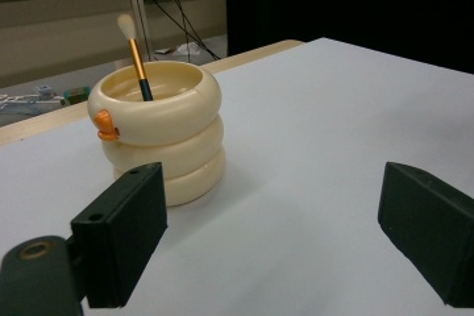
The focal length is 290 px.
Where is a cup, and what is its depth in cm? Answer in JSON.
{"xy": [162, 132], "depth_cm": 19.9}
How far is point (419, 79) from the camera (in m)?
0.47
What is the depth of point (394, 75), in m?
0.48
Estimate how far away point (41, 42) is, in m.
1.29
